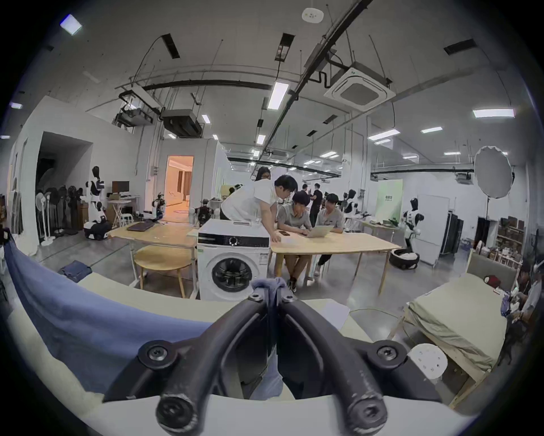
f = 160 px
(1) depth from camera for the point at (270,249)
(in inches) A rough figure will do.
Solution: 51 in
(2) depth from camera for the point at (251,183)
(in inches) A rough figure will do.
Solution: 67 in
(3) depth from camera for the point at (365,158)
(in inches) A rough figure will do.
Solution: 220 in
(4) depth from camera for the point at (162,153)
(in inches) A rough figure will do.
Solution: 193 in
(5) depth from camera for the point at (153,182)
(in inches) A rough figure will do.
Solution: 188 in
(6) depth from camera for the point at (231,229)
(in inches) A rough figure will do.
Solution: 54 in
